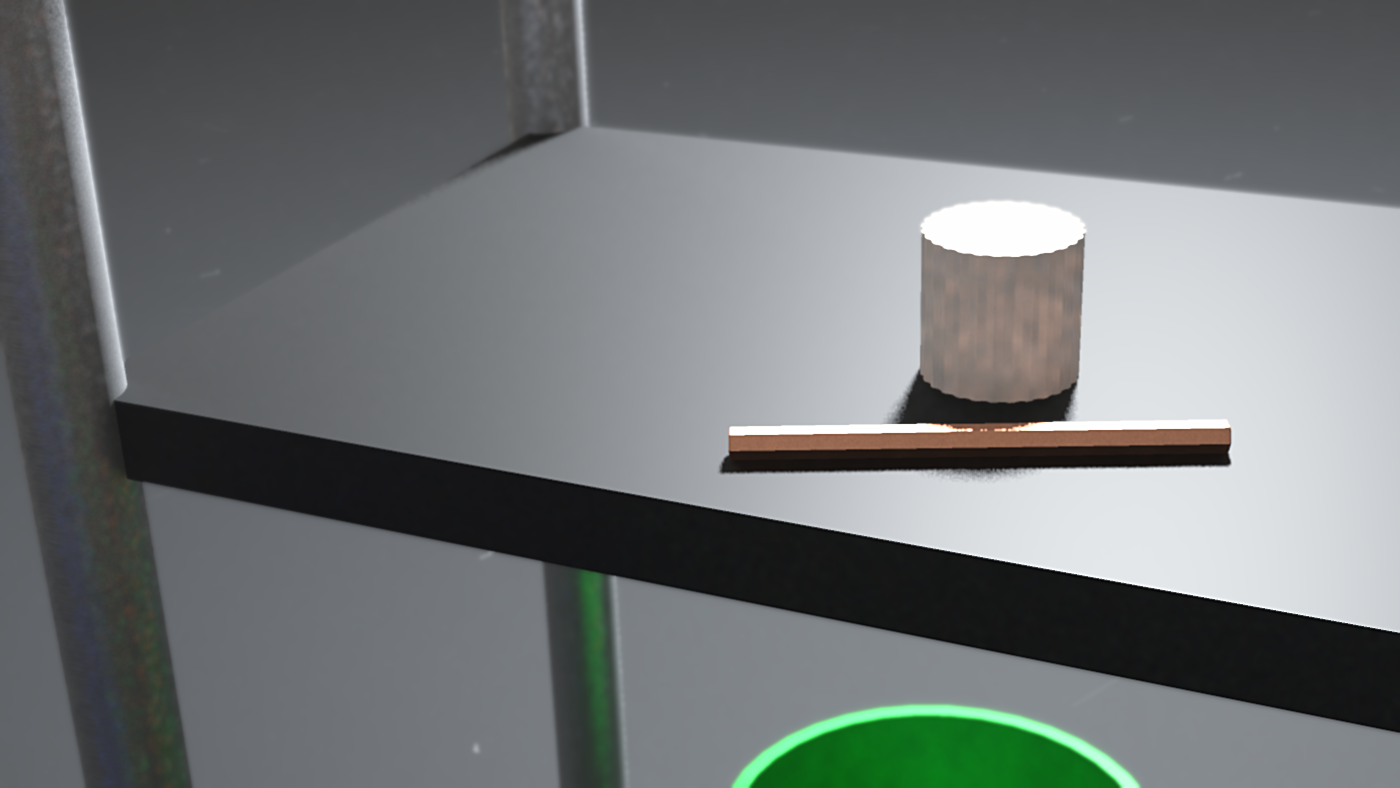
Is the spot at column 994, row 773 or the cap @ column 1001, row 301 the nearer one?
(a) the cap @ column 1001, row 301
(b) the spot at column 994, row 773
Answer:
(a) the cap @ column 1001, row 301
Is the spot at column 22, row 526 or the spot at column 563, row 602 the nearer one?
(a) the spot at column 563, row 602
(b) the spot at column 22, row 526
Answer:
(a) the spot at column 563, row 602
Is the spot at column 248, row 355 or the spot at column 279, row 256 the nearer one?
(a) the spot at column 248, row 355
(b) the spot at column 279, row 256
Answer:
(a) the spot at column 248, row 355
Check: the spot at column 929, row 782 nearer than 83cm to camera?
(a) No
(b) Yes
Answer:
(b) Yes
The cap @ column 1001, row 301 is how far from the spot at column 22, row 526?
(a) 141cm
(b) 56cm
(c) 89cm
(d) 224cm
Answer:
(b) 56cm
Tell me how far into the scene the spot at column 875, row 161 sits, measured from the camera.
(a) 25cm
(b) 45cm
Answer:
(b) 45cm
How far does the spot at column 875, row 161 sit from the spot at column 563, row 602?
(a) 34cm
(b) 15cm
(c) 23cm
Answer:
(b) 15cm
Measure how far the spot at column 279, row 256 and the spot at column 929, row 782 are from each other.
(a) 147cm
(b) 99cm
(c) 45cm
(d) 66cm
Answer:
(d) 66cm
